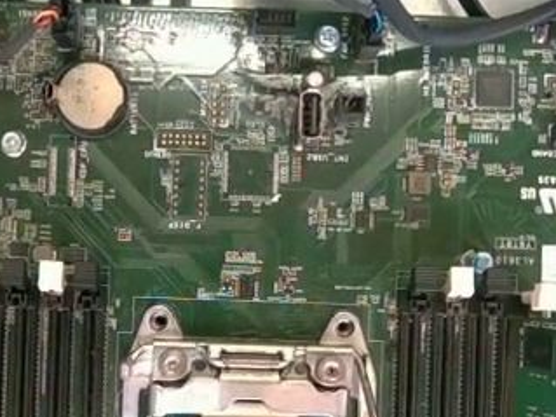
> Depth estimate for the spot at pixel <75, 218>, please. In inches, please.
About 8.1 inches
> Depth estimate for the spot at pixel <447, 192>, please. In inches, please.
About 8.5 inches
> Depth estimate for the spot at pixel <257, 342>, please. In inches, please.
About 8.0 inches
